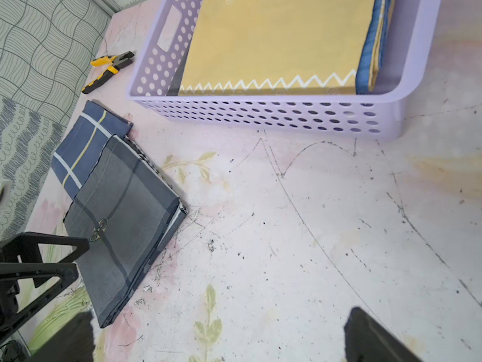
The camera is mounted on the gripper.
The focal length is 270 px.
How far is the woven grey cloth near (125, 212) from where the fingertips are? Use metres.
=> 0.348
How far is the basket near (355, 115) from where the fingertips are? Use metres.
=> 0.186
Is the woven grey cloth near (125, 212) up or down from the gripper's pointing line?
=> down
